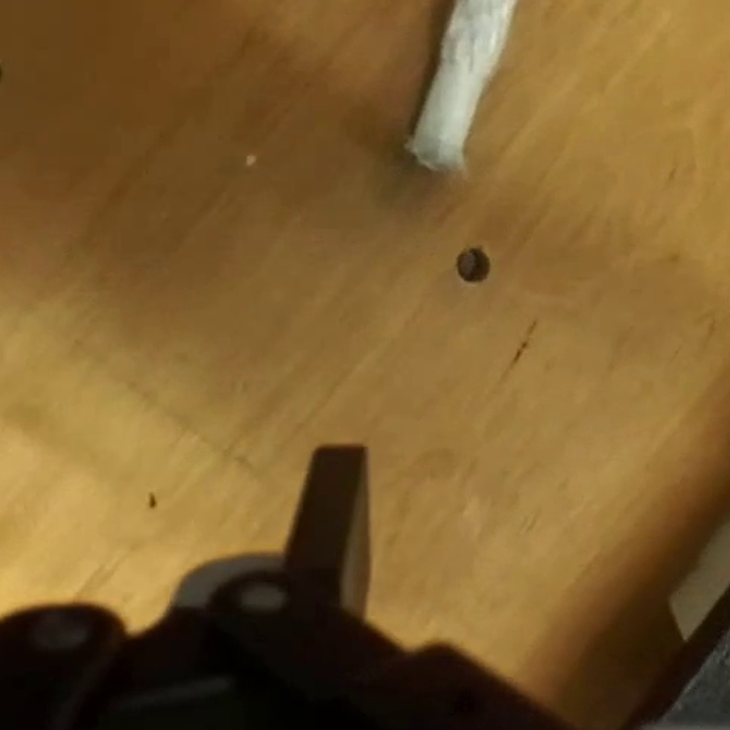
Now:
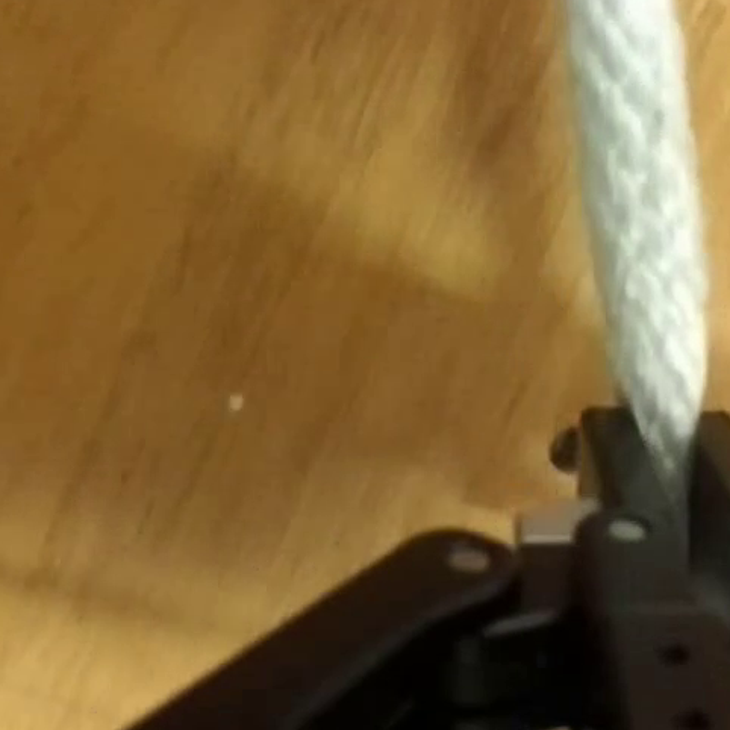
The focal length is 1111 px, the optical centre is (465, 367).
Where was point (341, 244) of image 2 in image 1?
[351, 70]
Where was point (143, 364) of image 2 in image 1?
[193, 114]
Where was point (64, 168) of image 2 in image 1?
out of view
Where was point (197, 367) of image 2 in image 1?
[230, 127]
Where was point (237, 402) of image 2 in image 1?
[251, 160]
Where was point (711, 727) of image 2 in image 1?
on the gripper
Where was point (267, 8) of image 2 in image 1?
out of view
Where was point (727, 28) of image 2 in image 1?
out of view
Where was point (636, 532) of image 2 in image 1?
on the gripper
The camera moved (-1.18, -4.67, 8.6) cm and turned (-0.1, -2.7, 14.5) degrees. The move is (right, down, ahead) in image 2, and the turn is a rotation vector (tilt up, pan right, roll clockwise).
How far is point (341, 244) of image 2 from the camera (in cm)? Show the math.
In image 1: (351, 70)
Lens distortion: small
With the camera's turn undone = (351, 70) rotated by (0.1, 2.7, -14.5) degrees = (333, 101)
Disparity in y = 101 - 244 = -143 px
Pixels from centre = 101 - 367 = -266 px
Depth = (focal length * move down - pixels from centre * move ahead) / disparity = (1111 * (-4.67) - (-266) * 8.6) / (-143) = (-5188.37 - (-2287.6)) / (-143) = -2900.77 / (-143) = 20.3 cm
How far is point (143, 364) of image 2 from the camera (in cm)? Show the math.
In image 1: (193, 114)
Lens distortion: small
With the camera's turn undone = (193, 114) rotated by (0.1, 2.7, -14.5) degrees = (193, 184)
Disparity in y = 184 - 364 = -180 px
Pixels from centre = 184 - 367 = -183 px
Depth = (focal length * move down - pixels from centre * move ahead) / disparity = (1111 * (-4.67) - (-183) * 8.6) / (-180) = (-5188.37 - (-1573.8)) / (-180) = -3614.57 / (-180) = 20.1 cm
